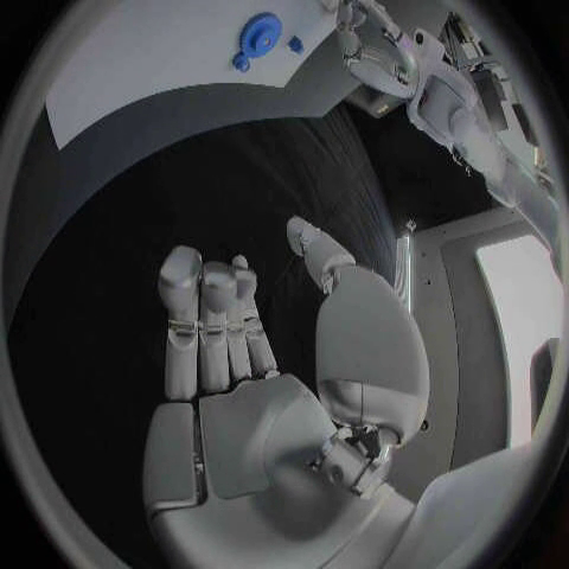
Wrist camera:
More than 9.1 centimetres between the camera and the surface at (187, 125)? yep
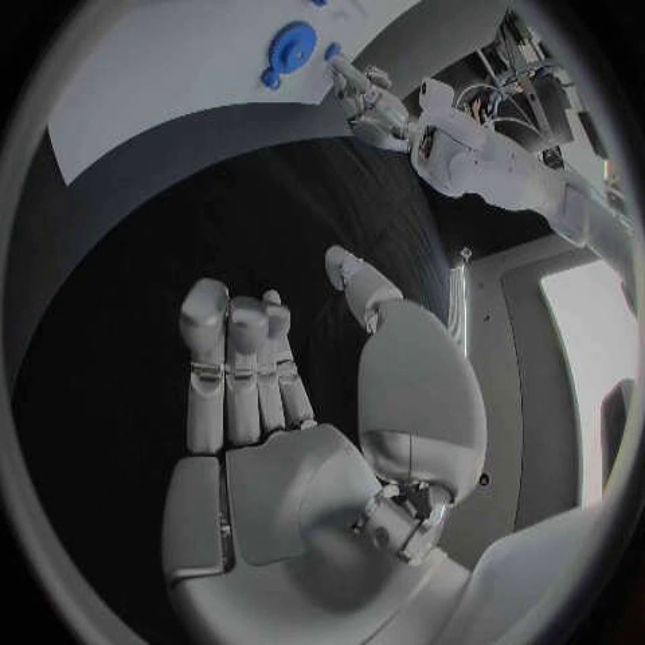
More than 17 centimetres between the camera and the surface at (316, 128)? yep
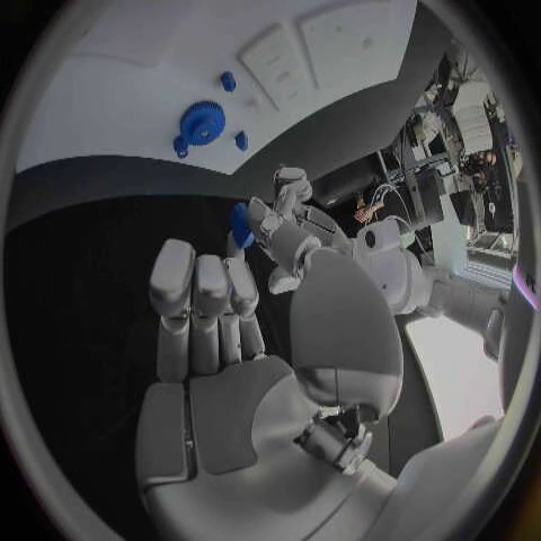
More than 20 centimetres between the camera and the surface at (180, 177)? yep
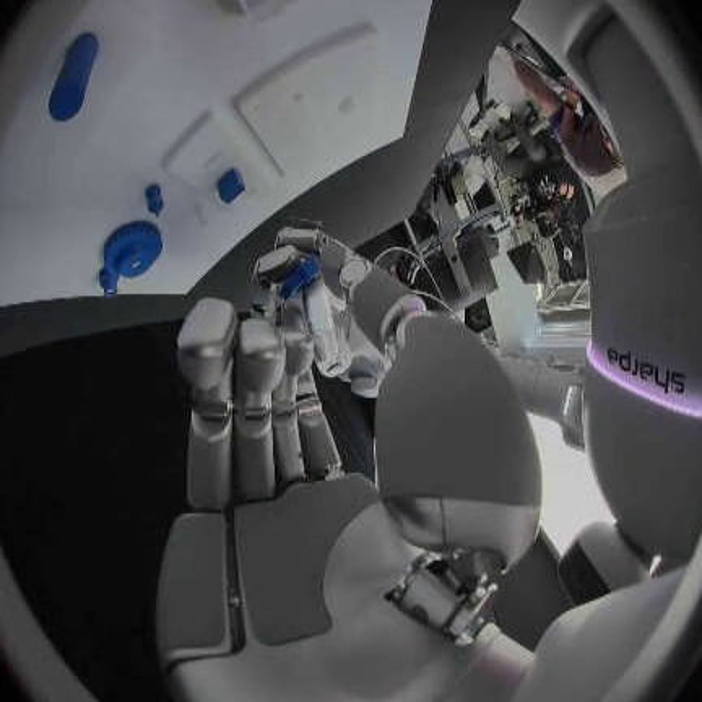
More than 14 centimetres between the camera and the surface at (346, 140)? yep
